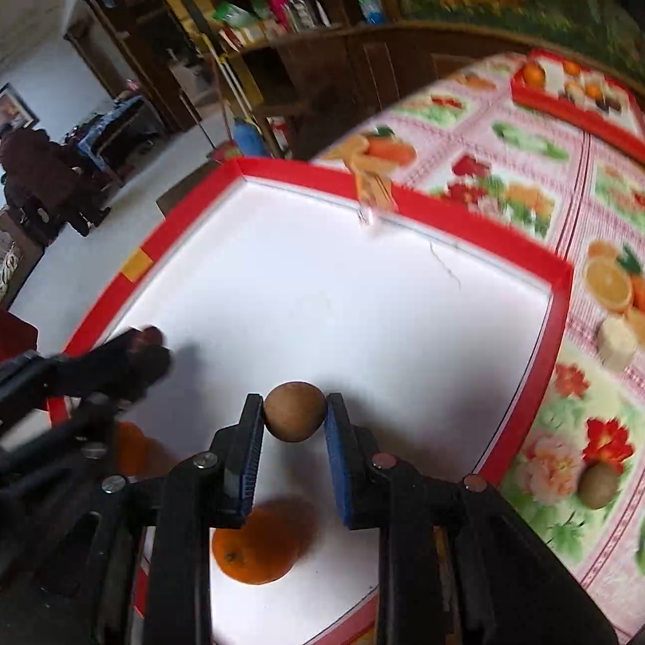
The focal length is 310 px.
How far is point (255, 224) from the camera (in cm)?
20.2
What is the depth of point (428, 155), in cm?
19.2
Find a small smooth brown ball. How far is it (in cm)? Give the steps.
Location: (293, 406)
Edges: (290, 382), (301, 441)
Span in the image = sqrt((301 - 290)**2 + (441 - 382)**2) = 60 px
Actual span ~ 2.3 cm
Depth = focal length * actual span / span in the image = 310 * 2.3 / 60 = 11.9 cm
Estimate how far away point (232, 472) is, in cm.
7.4
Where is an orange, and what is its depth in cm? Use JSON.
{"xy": [255, 554], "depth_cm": 8.4}
